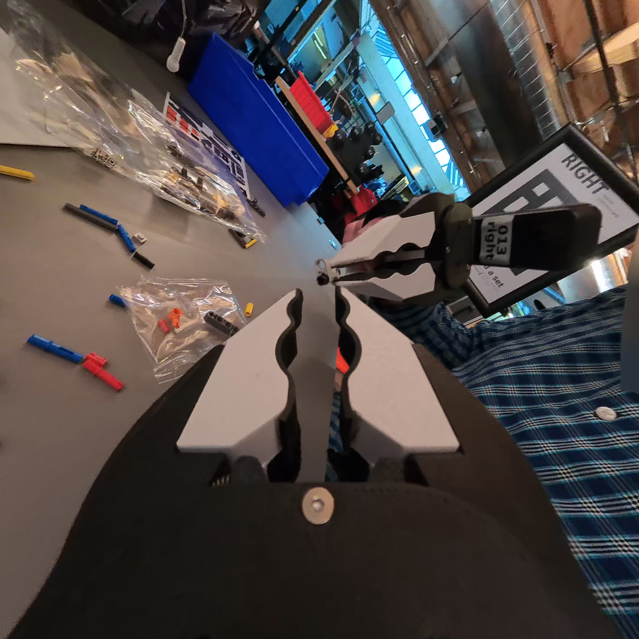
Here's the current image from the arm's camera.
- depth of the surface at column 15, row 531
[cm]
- 10.8 cm.
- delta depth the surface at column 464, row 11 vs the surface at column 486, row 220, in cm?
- 274.4 cm.
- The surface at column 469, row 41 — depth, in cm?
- 309.8 cm.
